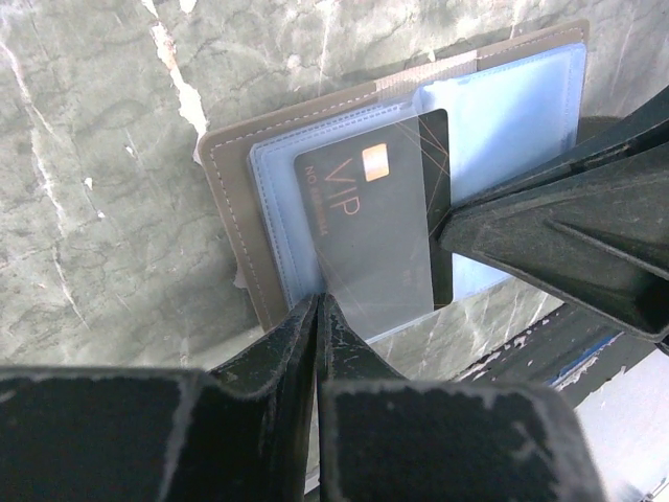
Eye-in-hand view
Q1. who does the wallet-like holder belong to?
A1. i can't tell who owns it from a photo.

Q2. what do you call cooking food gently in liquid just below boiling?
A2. simmering

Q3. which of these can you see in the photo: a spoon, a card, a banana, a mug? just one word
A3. card

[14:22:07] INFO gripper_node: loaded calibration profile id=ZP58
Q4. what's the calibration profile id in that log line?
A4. the calibration profile id is ZP58.

Q5. The black VIP card near (366, 230) — depth? Reply in plain English.
A5. In this image, the depth of the black VIP card near (366, 230) is roughly 144 millimeters.

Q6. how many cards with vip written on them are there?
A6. there is one card with vip on it.

